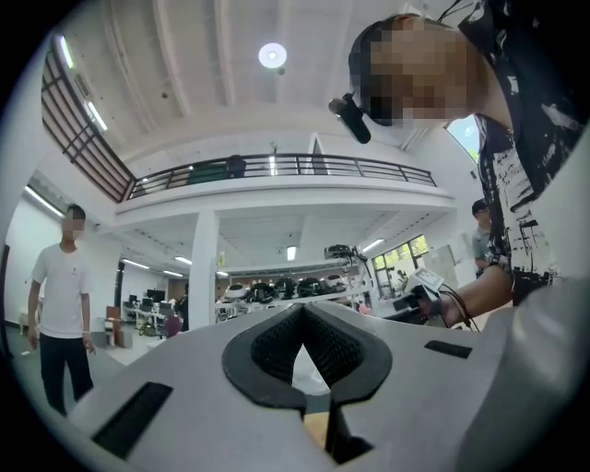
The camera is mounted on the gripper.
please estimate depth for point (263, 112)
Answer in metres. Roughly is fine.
3.28
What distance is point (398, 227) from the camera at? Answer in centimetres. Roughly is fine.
428
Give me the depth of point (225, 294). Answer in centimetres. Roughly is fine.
160
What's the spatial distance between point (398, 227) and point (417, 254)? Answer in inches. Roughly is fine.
62
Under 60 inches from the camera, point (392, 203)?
No.
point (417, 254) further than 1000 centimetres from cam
No.
